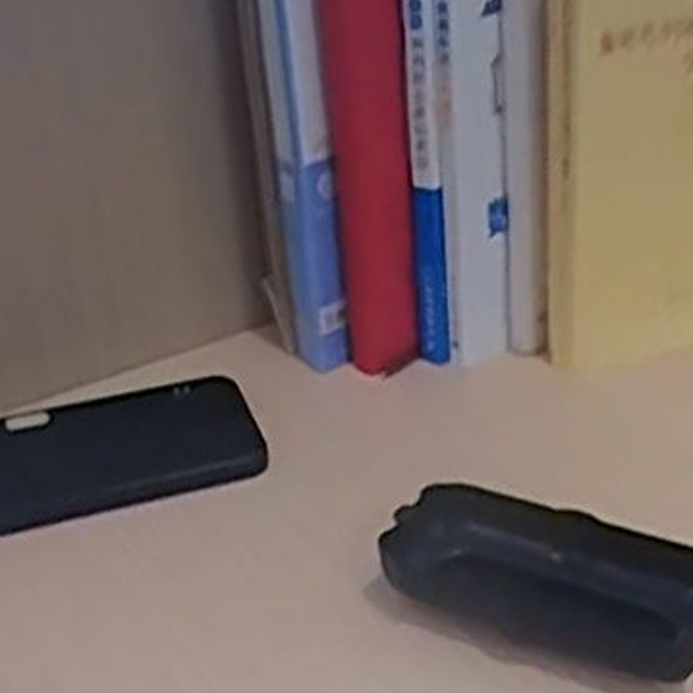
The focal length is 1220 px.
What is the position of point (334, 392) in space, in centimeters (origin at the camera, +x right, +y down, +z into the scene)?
(-0.6, 2.2, 57.4)

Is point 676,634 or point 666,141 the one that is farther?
point 666,141

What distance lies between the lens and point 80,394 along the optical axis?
574 mm

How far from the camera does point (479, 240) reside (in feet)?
1.845

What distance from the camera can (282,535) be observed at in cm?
47.3

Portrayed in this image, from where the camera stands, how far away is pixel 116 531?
0.484 metres

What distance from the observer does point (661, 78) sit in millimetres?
523

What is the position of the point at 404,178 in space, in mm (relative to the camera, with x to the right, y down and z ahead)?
(26, -76, 553)

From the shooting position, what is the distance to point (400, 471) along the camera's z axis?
0.510 metres

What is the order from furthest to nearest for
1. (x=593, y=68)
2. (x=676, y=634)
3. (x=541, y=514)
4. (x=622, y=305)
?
1. (x=622, y=305)
2. (x=593, y=68)
3. (x=541, y=514)
4. (x=676, y=634)

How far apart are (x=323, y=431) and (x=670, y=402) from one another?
15.3 cm

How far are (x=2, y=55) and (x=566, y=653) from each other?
1.139 feet

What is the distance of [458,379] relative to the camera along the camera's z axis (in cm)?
57.7

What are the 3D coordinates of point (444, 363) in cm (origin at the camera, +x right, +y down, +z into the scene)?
(4.6, 0.8, 58.4)

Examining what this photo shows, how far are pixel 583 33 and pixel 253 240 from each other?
0.641ft

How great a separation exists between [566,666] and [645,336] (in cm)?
21.4

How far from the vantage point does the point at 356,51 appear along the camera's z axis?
1.722 feet

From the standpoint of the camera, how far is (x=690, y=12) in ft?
1.687

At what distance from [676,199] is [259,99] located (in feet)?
0.628

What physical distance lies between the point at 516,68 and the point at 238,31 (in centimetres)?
12.9

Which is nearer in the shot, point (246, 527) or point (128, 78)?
point (246, 527)

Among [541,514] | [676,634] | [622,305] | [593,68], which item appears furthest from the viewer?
[622,305]

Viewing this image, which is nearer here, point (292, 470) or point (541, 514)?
point (541, 514)
